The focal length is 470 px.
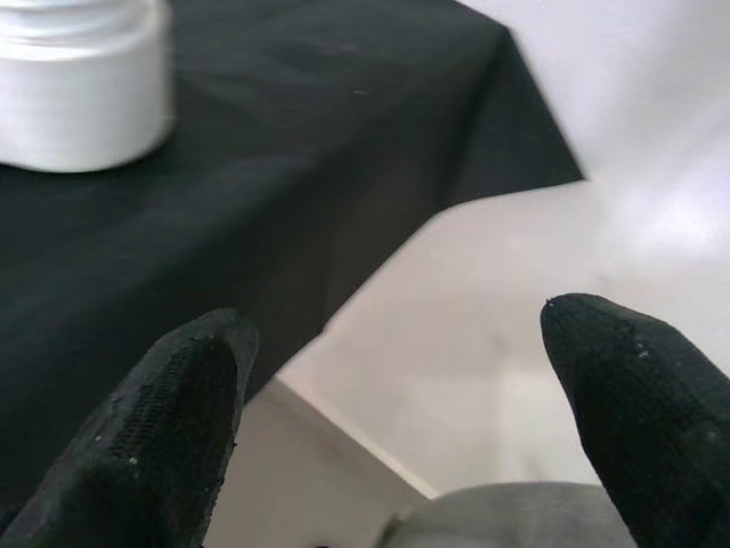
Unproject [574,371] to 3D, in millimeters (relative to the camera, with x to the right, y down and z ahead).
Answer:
(37, 18, 87)

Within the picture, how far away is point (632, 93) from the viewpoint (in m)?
0.314

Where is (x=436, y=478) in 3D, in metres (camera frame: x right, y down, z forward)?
(0.113, 0.364, 0.832)

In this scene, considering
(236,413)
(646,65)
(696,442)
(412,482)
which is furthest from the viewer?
(412,482)

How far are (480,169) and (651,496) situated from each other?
0.370 m

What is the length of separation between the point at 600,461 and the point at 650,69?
30.9cm

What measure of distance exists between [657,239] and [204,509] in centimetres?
38.6

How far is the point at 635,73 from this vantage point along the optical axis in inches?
12.09

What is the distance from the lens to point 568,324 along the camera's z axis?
0.298 feet

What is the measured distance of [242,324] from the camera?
0.094 meters

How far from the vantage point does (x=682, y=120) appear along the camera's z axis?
308 mm

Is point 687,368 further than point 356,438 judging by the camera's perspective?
No

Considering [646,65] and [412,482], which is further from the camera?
[412,482]

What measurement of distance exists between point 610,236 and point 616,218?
0.018 meters

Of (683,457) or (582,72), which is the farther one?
(582,72)

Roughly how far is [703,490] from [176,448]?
69mm

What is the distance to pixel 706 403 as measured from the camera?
61mm

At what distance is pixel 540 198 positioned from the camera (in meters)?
0.393

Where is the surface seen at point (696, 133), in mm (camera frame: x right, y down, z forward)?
(213, -93, 309)

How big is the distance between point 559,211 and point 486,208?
0.065 m

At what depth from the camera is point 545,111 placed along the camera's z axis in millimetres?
354

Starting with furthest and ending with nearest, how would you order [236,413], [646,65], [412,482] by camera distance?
[412,482] → [646,65] → [236,413]

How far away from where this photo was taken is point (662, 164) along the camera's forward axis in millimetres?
330
